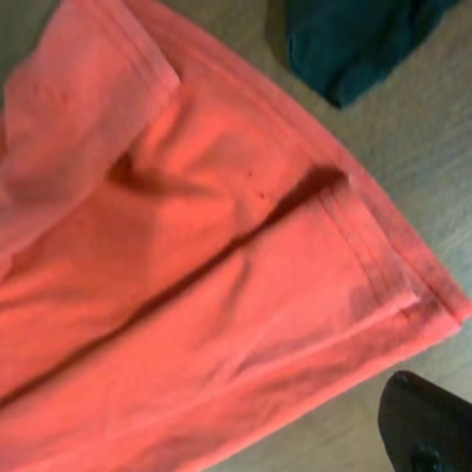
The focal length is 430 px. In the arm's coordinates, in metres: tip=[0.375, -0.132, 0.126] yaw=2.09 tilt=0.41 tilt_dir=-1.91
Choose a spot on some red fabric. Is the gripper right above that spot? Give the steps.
Red fabric: at (152, 255)
Where the gripper would land: (252, 272)
Error right in the picture: about -0.054 m
Error up in the picture: about 0.006 m
Picture right, in the arm's axes = (cos(yaw), sin(yaw)) = (cos(2.09), sin(2.09)) = (-0.496, 0.868)
Picture up, in the arm's axes = (-sin(yaw), cos(yaw)) = (-0.868, -0.496)
Move = error right * picture right + error up * picture up = -0.054 * (-0.496, 0.868) + 0.006 * (-0.868, -0.496) = (0.022, -0.050) m
Target = tip + move = (0.375, -0.132) + (0.022, -0.050) = (0.397, -0.182) m
Distance to move = sqrt(0.022^2 + (-0.050)^2) = 0.055 m
Lined up (within 0.02 m)? 0.055 >= 0.02, so no
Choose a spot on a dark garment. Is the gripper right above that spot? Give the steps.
Dark garment: at (353, 37)
Where the gripper would land: (252, 272)
Error right in the picture: about 0.043 m
Error up in the picture: about 0.110 m
Picture right, in the arm's axes = (cos(yaw), sin(yaw)) = (cos(2.09), sin(2.09)) = (-0.496, 0.868)
Picture up, in the arm's axes = (-sin(yaw), cos(yaw)) = (-0.868, -0.496)
Move = error right * picture right + error up * picture up = 0.043 * (-0.496, 0.868) + 0.110 * (-0.868, -0.496) = (-0.117, -0.017) m
Target = tip + move = (0.375, -0.132) + (-0.117, -0.017) = (0.258, -0.149) m
Distance to move = sqrt((-0.117)^2 + (-0.017)^2) = 0.118 m
Lined up (within 0.02 m)? 0.118 >= 0.02, so no
